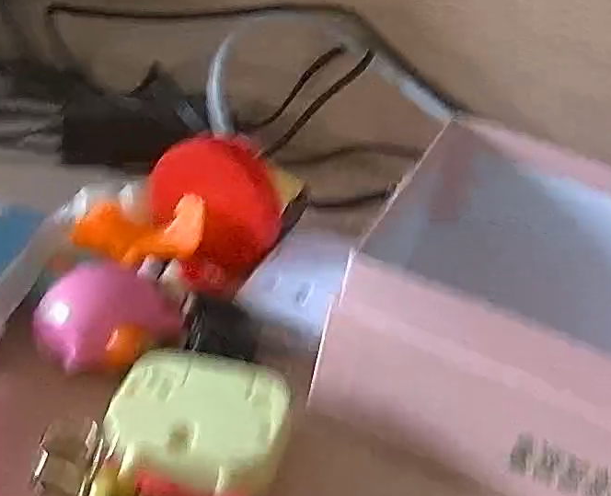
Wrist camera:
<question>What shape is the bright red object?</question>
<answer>The bright red object is round, like a disc.</answer>
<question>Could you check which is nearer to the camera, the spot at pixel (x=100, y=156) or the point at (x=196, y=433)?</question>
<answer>the point at (x=196, y=433)</answer>
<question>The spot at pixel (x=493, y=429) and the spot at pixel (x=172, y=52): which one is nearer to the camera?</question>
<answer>the spot at pixel (x=493, y=429)</answer>
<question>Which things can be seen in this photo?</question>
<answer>There is an open pink box, a round red object, an orange object, a shiny pink rounded object, a pale yellow-green object, and several cables.</answer>
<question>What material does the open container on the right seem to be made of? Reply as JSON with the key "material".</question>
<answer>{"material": "cardboard"}</answer>
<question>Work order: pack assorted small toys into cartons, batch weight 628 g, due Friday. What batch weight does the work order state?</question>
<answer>The work order states a batch weight of 628 g.</answer>
